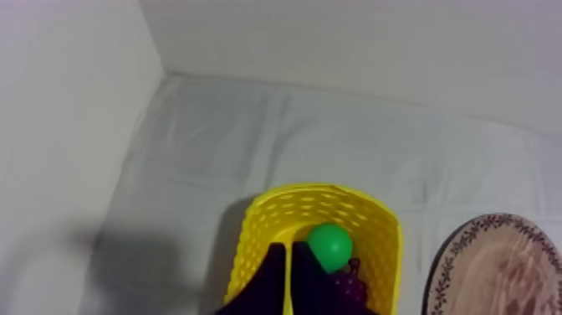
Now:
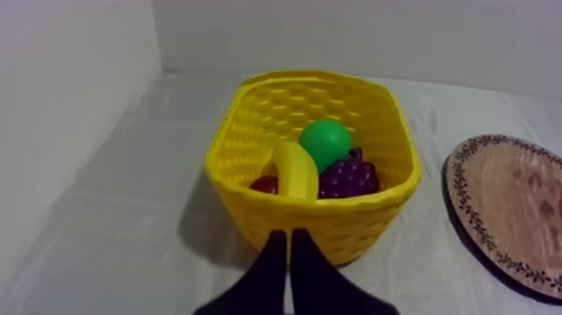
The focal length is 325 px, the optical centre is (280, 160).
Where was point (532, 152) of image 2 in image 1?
[528, 238]
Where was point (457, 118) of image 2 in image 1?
[470, 182]
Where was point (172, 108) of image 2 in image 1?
[179, 143]
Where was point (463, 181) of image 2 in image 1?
[447, 281]
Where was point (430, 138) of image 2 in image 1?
[435, 215]
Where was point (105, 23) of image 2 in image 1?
[90, 72]
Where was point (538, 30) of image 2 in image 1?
out of view
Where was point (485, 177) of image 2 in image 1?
[470, 273]
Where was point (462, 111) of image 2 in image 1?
[478, 170]
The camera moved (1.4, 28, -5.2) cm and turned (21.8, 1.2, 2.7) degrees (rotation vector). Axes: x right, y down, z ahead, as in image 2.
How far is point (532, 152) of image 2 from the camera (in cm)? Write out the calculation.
Same point in image 1: (528, 238)
Lens distortion: too large to triangulate
Depth by eye ≈ 42.1 cm
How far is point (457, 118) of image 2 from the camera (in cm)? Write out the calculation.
Same point in image 1: (470, 182)
Lens distortion: too large to triangulate
Depth by eye ≈ 50.8 cm
